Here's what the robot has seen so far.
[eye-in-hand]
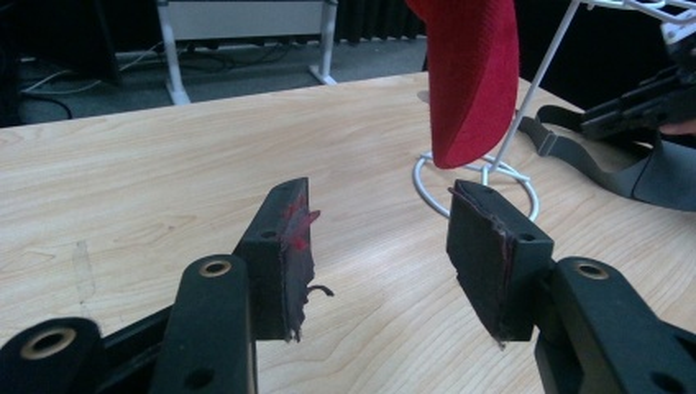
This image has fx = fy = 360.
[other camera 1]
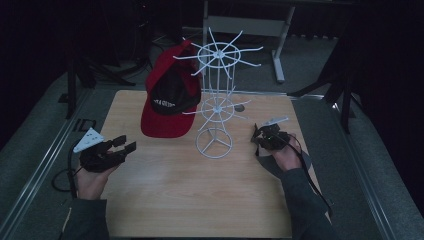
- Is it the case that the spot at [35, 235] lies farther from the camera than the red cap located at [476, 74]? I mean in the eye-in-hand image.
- yes
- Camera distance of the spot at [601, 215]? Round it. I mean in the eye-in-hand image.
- ~0.39 m
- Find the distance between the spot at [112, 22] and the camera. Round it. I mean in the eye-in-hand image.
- ~1.72 m
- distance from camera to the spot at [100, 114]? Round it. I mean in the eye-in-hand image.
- ~1.44 m
